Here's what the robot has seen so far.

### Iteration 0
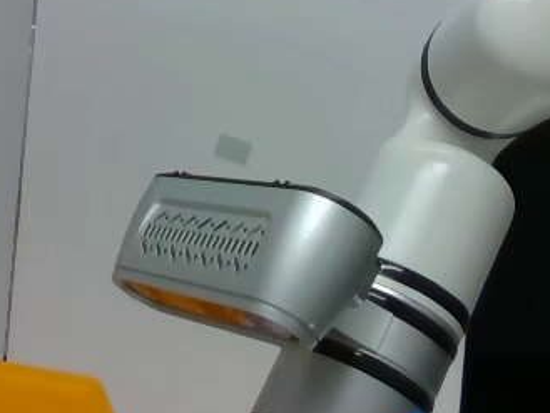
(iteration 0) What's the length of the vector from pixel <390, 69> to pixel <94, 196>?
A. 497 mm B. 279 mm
B

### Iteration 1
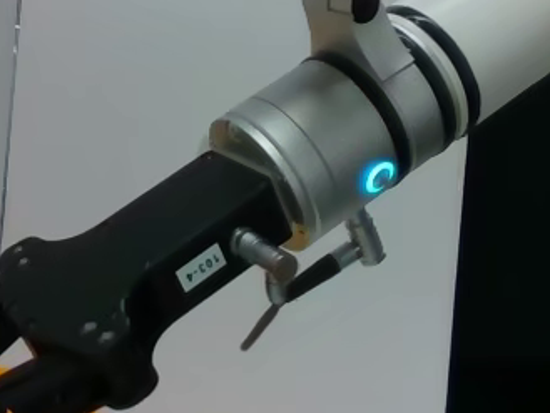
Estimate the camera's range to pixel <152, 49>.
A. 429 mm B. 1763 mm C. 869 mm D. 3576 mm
C
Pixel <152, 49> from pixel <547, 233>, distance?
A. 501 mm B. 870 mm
A
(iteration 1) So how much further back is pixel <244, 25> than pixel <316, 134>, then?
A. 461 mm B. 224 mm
A
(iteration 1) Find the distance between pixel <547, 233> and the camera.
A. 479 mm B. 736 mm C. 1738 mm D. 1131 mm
D
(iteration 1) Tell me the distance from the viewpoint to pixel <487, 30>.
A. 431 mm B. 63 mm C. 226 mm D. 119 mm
A
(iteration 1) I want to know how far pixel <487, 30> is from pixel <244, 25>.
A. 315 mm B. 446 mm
B
